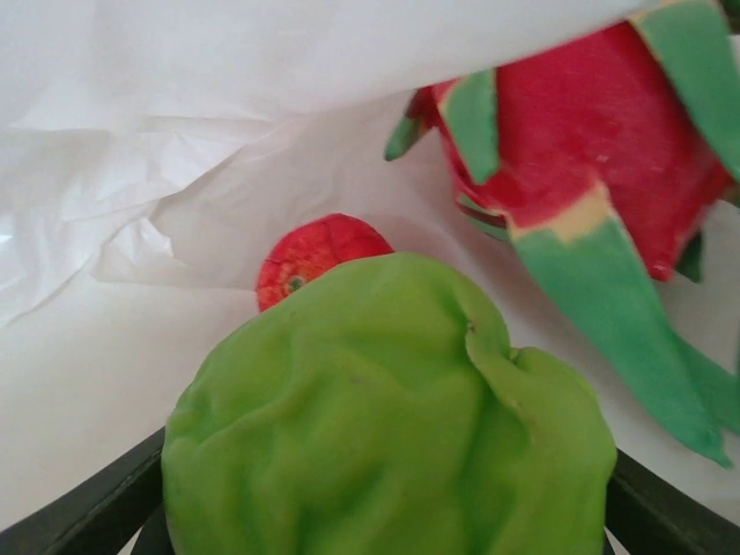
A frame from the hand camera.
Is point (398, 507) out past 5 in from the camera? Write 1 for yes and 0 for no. 0
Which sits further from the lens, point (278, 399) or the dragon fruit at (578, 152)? dragon fruit at (578, 152)
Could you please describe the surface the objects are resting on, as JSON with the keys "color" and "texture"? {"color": "white", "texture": "smooth in places, with wrinkles and folds"}
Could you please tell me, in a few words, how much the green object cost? Sorry, the photo can't show that.
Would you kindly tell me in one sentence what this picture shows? A lumpy green object is in front of the gripper's dark fingers, with a small round red item and a red dragon fruit-like object with green leaf-like flaps behind it on wrinkled white material.
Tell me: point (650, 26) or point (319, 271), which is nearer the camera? point (650, 26)
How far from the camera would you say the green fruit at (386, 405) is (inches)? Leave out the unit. 2.8
